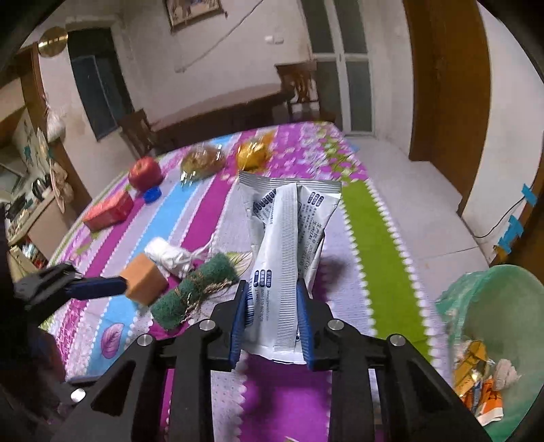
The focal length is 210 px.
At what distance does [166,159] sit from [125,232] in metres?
0.327

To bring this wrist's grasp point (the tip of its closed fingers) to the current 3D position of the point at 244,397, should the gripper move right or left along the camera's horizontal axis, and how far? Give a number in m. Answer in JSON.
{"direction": "left", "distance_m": 0.019}

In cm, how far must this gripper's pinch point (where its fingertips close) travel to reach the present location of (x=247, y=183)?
7.7

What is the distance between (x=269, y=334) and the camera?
4.19 inches

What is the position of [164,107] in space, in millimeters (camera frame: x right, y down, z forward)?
(-1253, -1464, 1905)

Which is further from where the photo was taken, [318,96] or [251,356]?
[318,96]

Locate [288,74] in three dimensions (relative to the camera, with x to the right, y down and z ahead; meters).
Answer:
(0.167, -1.547, 1.625)

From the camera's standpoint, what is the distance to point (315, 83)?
1.724m

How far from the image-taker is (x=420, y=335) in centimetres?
11.3

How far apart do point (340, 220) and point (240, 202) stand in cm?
13.5

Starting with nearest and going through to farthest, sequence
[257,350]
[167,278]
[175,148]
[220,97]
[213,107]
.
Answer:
1. [257,350]
2. [167,278]
3. [213,107]
4. [175,148]
5. [220,97]

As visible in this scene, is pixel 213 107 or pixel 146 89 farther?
pixel 146 89

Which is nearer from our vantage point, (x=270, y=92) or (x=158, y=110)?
(x=270, y=92)

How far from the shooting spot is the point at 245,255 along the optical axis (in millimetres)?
210

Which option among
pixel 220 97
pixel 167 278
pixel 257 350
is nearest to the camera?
pixel 257 350

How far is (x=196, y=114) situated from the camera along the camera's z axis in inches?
41.62

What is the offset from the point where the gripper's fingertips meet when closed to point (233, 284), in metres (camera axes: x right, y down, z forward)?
(-0.035, 0.011, 0.056)

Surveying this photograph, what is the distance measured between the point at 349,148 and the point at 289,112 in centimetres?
186.7

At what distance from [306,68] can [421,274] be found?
7.101ft

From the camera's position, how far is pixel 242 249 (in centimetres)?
21.7

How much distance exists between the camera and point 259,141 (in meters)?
0.355

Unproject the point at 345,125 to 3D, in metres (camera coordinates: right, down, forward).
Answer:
(0.875, -1.255, 2.125)

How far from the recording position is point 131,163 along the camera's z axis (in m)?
1.683

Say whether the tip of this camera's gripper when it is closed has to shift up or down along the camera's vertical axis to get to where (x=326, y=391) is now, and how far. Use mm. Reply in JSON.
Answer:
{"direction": "down", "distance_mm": 69}

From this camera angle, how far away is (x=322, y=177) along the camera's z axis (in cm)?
29.0

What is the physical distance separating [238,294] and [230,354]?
1.59 inches

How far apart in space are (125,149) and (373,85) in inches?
105.14
